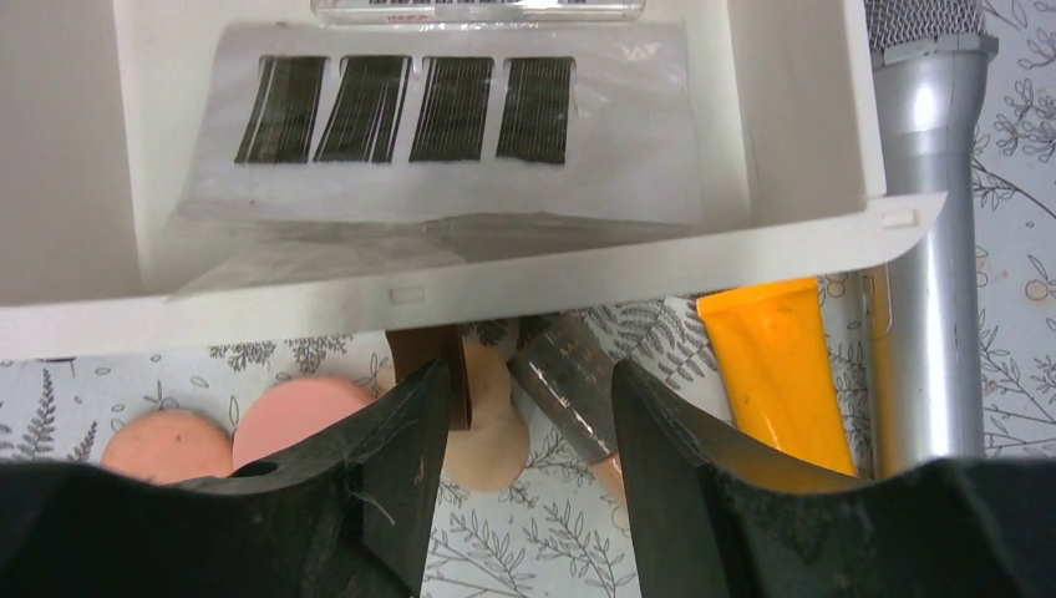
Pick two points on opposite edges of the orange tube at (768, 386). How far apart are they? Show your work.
Actual span ≈ 3.7 cm
Endpoints: (728, 395), (831, 374)
Span in pixels = √((831 - 728)² + (395 - 374)²) = 105 px
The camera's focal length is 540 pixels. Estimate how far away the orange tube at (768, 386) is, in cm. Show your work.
Distance from the camera = focal length · actual span / span in pixels = 540 · 3.7 / 105 = 19.0 cm
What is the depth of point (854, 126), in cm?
13.5
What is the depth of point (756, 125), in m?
0.196
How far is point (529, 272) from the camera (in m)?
0.133
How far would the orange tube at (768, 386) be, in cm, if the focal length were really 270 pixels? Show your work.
Distance from the camera = focal length · actual span / span in pixels = 270 · 3.7 / 105 = 9.5 cm
